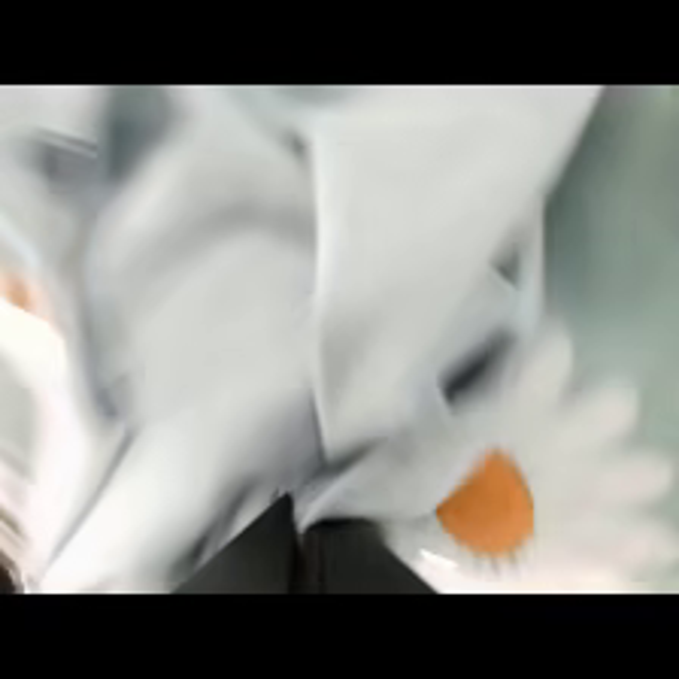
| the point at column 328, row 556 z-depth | 0.150 m |
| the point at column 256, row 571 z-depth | 0.140 m |
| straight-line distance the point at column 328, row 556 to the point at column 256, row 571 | 0.018 m |
